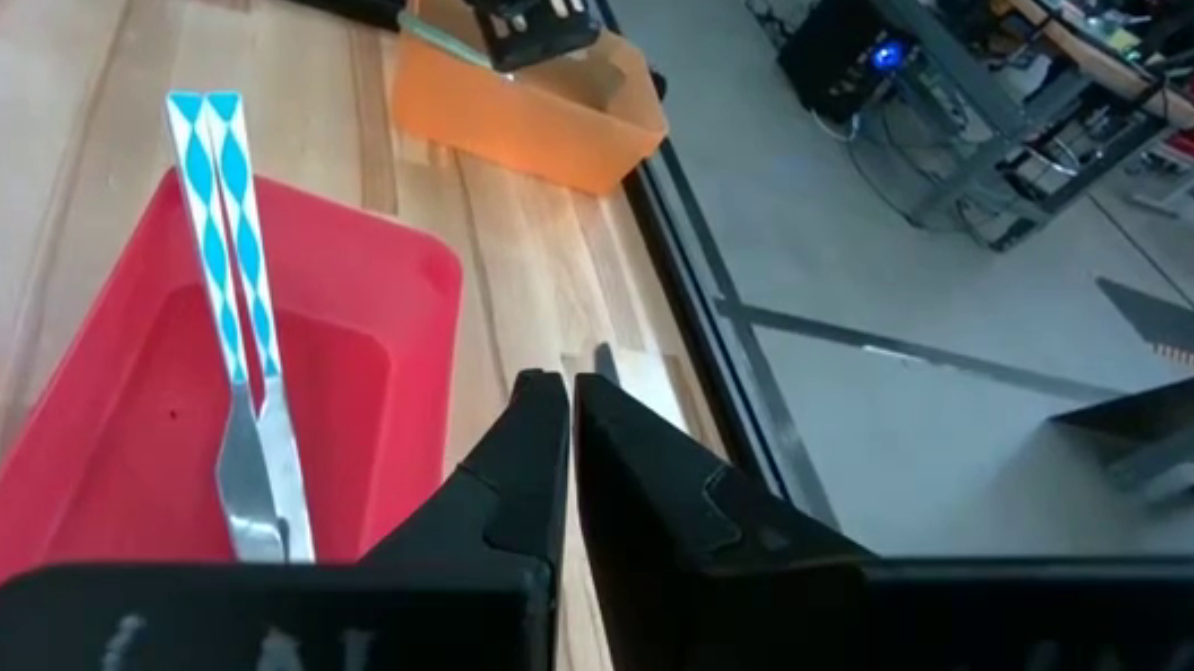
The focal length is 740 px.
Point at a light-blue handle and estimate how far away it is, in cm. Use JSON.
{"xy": [184, 102], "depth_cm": 29.0}
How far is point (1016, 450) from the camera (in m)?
2.173
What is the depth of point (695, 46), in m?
3.169
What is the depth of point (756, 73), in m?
3.274
